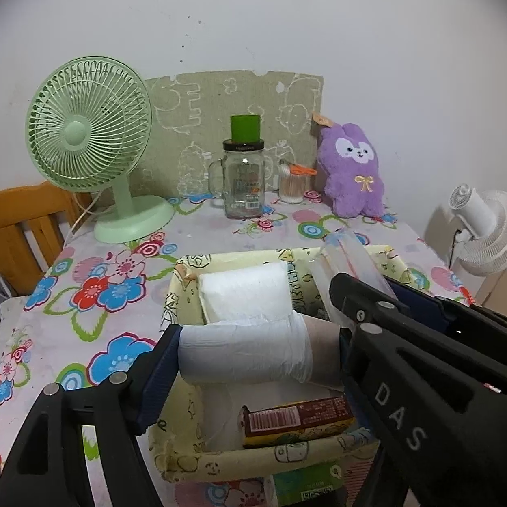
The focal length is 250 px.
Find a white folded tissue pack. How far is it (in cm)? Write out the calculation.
Position in the image: (245, 294)
Edges: (201, 303), (289, 289)
Apparent span = sqrt((289 - 201)^2 + (303 - 289)^2) = 89 px
True span: about 6.7 cm
Depth = focal length * true span / apparent span = 250 * 6.7 / 89 = 18.8 cm
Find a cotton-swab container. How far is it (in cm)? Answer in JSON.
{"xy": [291, 184], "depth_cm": 48.5}
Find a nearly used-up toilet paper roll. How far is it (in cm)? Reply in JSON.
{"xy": [251, 355], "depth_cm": 9.3}
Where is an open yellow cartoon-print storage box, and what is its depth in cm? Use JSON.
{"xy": [190, 462], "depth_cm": 7.8}
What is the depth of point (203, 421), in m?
0.171
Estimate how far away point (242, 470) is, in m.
0.078
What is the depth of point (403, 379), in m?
0.046
